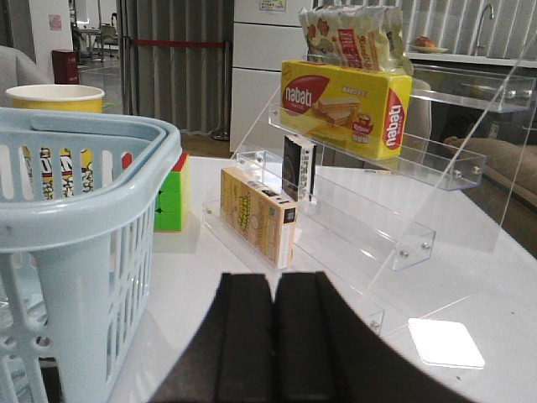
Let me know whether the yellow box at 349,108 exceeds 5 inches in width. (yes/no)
No

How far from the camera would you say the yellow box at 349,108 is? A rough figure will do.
Somewhere near 0.48 metres.

